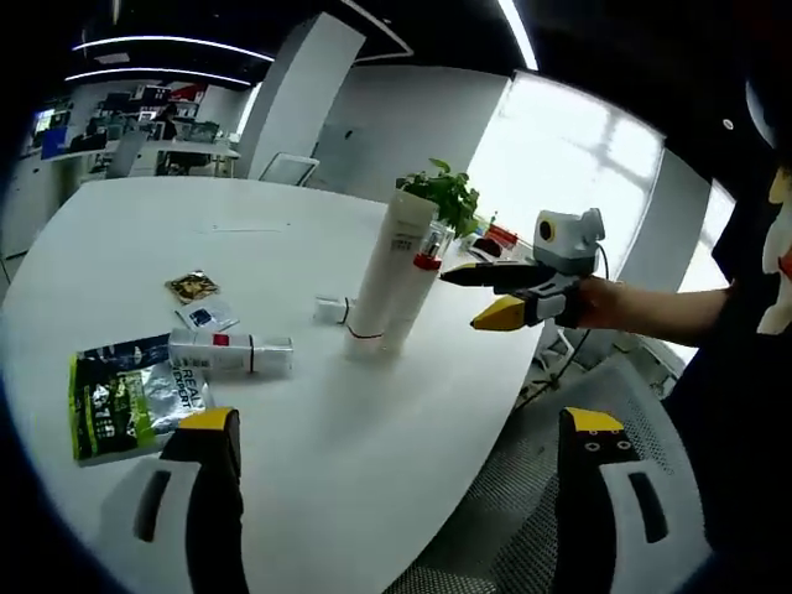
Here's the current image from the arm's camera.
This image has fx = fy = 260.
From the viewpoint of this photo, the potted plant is 97 cm away.
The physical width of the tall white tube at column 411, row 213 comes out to 4 cm.
